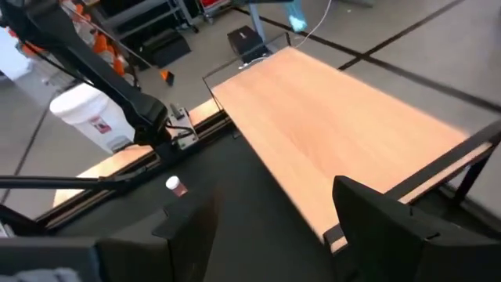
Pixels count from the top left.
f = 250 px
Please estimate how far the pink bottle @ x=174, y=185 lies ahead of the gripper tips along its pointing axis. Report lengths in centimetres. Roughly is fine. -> 34 centimetres more.
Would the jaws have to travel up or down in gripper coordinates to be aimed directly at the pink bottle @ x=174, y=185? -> It's down.
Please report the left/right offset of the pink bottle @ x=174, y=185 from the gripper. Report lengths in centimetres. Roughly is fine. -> It comes to 16 centimetres to the left.
